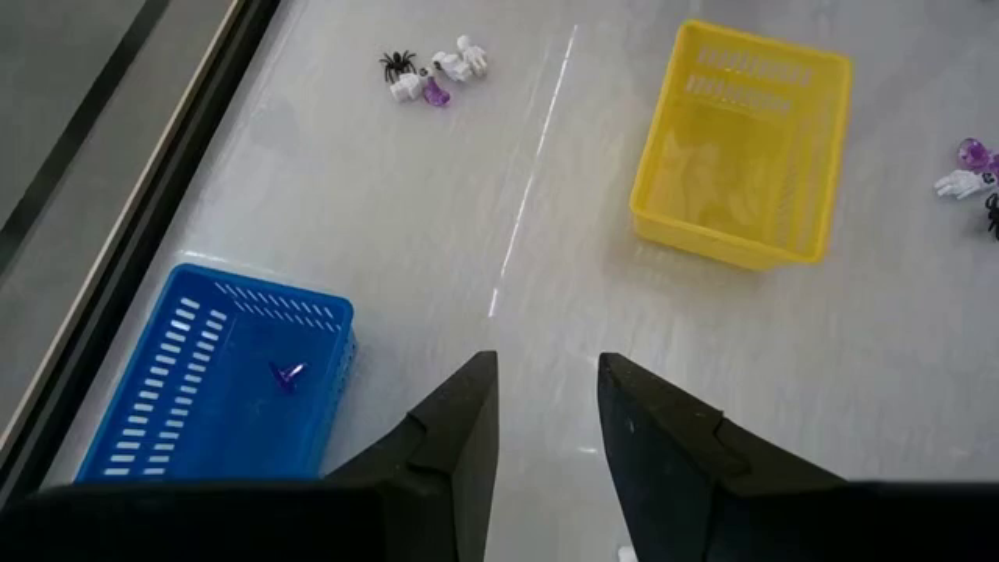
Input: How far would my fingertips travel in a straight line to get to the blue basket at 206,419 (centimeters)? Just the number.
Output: 29.5
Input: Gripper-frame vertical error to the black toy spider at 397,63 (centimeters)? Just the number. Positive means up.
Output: +8.6
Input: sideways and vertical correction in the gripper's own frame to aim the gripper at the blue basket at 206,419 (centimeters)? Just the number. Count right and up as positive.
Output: (-19.9, -13.2)
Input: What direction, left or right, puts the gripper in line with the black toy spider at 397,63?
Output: left
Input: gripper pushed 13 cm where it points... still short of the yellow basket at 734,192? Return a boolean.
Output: true
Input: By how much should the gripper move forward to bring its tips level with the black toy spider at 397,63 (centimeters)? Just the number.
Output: 33.8
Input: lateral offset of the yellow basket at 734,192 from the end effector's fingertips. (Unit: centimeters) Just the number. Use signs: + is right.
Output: +15.2
